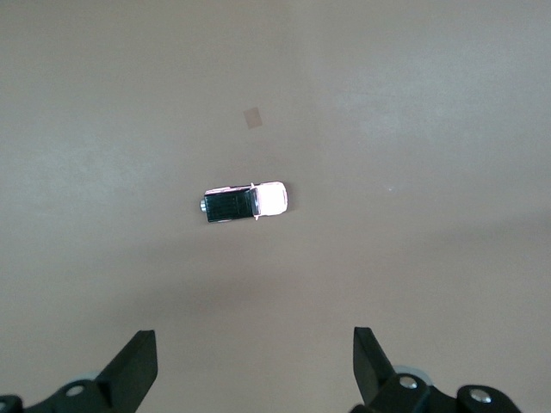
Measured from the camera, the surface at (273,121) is 52.5 cm away.
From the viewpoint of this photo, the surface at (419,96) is 50.8 cm away.
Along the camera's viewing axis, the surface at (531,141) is 50.8 cm out.
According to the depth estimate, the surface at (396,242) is 54.1 cm from the camera.
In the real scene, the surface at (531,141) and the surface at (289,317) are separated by 47.3 cm, point to point.
